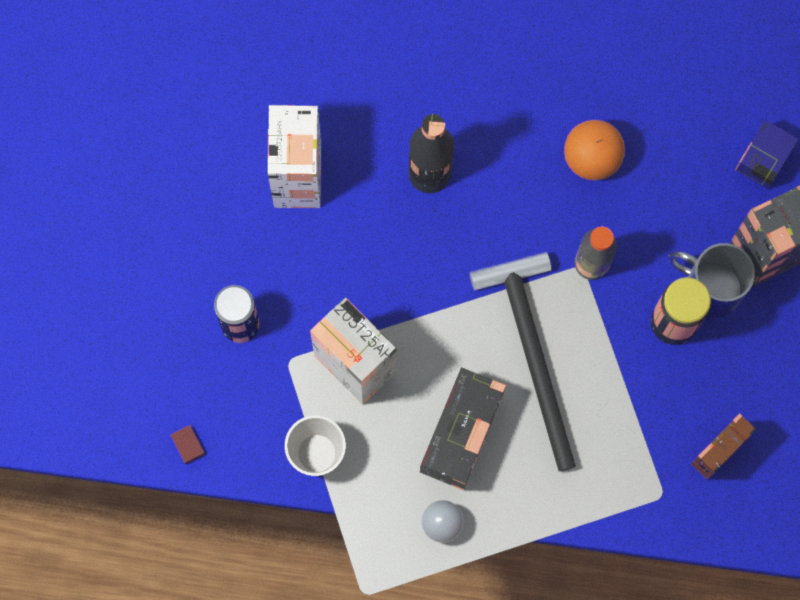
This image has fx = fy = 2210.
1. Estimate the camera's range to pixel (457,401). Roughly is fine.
10 ft
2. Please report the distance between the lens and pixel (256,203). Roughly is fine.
10 ft
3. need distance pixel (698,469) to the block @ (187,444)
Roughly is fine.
2 ft
